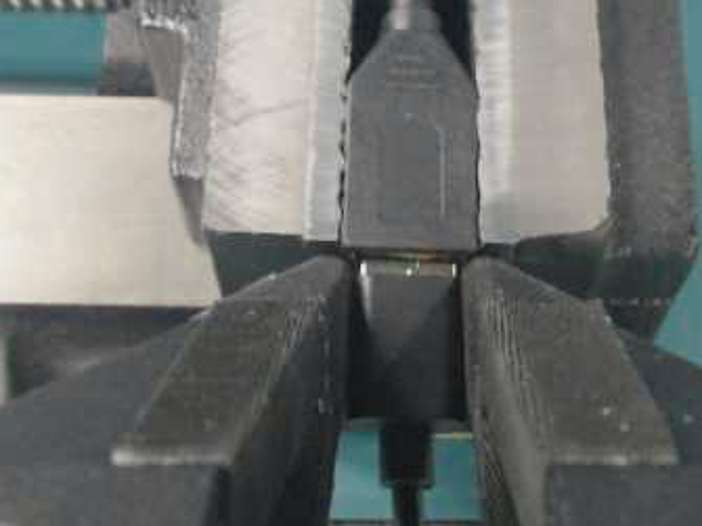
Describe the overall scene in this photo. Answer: Two black gripper fingers hold a dark connector end to end with another one that sits between pale metal jaws. Cables lead away from the connectors at the top and bottom, and a teal surface shows in the background.
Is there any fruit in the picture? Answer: No, there is no fruit in the picture.
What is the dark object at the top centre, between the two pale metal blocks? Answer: A dark grey cable connector.
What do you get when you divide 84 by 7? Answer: Dividing 84 by 7 gives 12.
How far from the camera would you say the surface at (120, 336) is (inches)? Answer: 7.6 inches
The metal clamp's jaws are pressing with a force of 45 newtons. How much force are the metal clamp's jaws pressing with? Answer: The clamp's jaws are pressing with a force of 45 newtons.
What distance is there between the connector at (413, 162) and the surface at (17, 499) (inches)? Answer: 3.9 inches
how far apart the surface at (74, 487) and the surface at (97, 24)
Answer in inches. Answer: 6.2 inches
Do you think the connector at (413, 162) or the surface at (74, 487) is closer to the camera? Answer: the surface at (74, 487)
